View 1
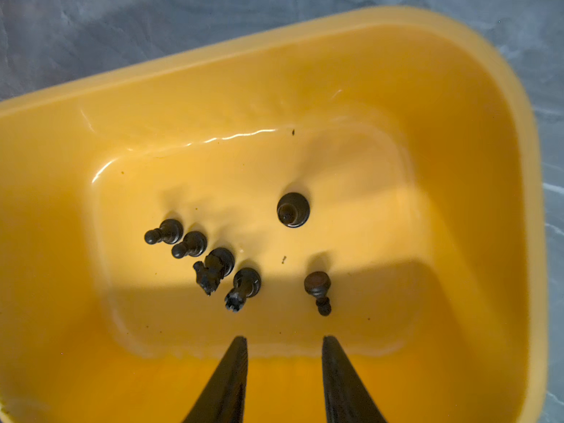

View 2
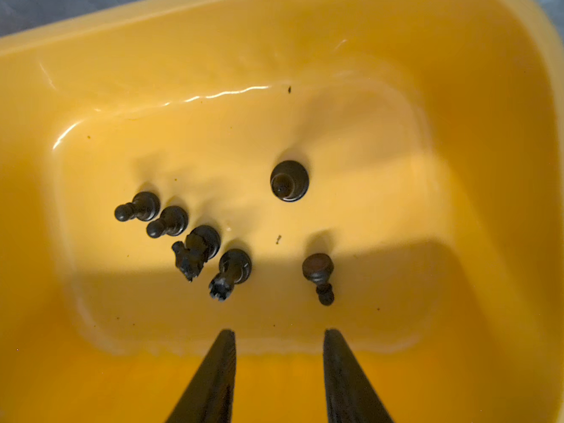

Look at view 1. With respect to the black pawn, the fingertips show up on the right side of the frame.
